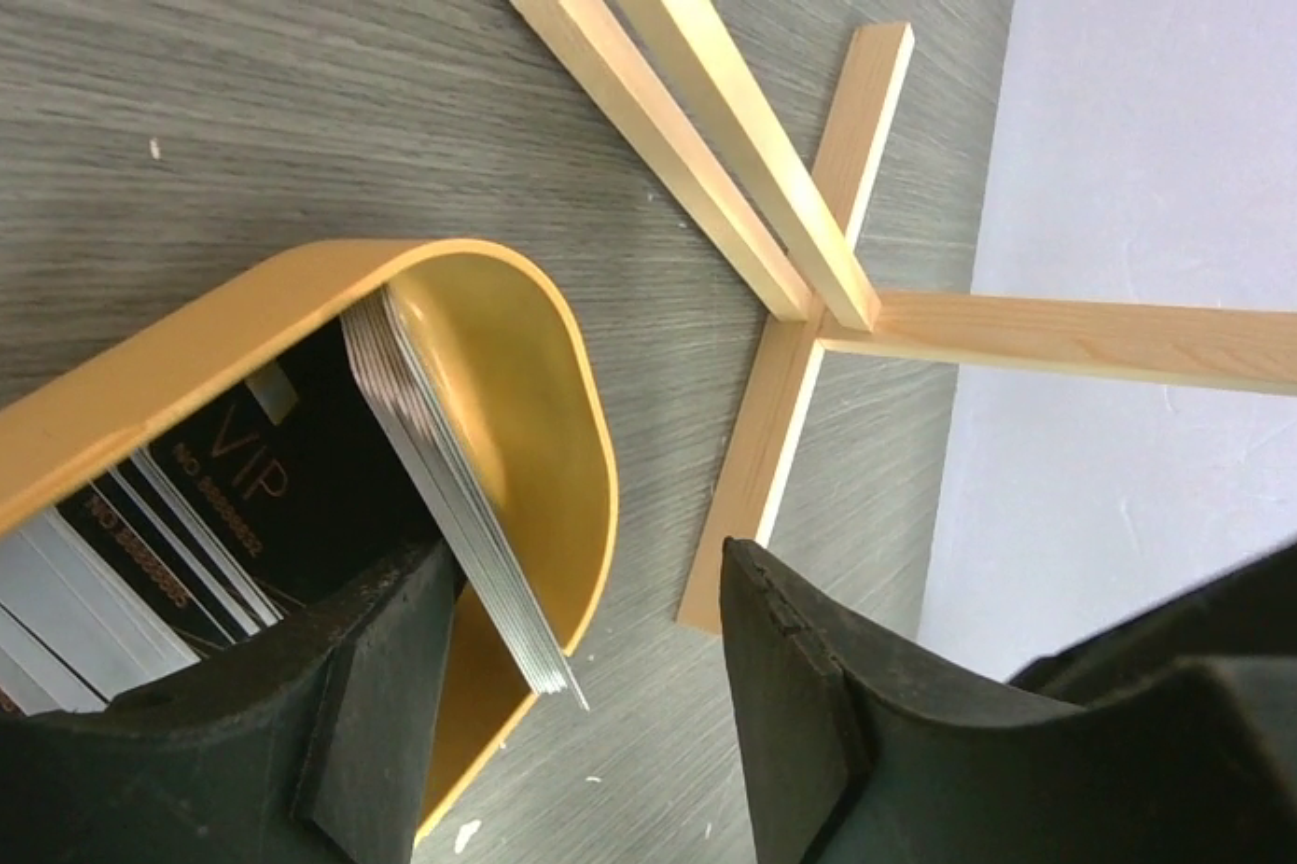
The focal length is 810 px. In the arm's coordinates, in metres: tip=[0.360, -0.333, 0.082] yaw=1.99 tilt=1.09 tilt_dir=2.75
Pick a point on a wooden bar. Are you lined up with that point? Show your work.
Wooden bar: at (1281, 353)
Where the gripper would land if lowered vertically: (361, 497)
Error right in the image ≈ 0.200 m
Error up in the image ≈ 0.029 m
Image right, in the arm's axes = (cos(yaw), sin(yaw)) = (cos(1.99), sin(1.99)) = (-0.407, 0.913)
Image up, in the arm's axes = (-sin(yaw), cos(yaw)) = (-0.913, -0.407)
Move = error right * image right + error up * image up = 0.200 * (-0.407, 0.913) + 0.029 * (-0.913, -0.407) = (-0.108, 0.171) m
New position = tip + move = (0.360, -0.333) + (-0.108, 0.171) = (0.252, -0.162) m
Length of the move = sqrt((-0.108)^2 + 0.171^2) = 0.202 m
Lined up (within 0.02 m)? 0.202 >= 0.02, so no
